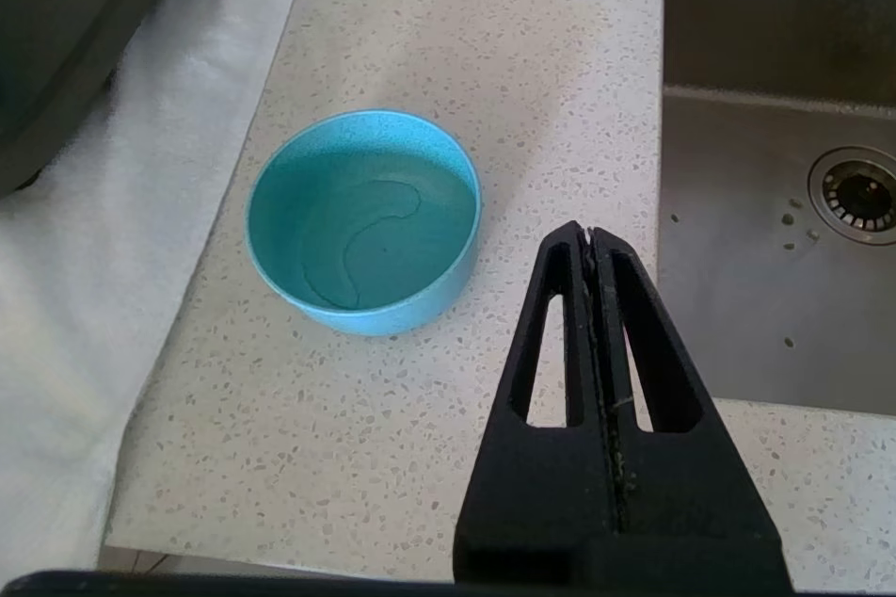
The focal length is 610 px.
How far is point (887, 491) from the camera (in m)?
0.297
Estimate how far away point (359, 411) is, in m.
0.306
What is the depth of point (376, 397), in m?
0.309
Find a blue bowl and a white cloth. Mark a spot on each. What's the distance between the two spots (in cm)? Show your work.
Blue bowl: at (362, 219), depth ~ 34.2 cm
White cloth: at (20, 336), depth ~ 31.6 cm
Gap in the image plane ~ 18.4 cm
Depth gap = 34.2 - 31.6 = 2.6 cm
Straight-line distance = sqrt(gap in the image plane**2 + depth gap**2) = sqrt(18.4**2 + 2.6**2) = 18.6 cm
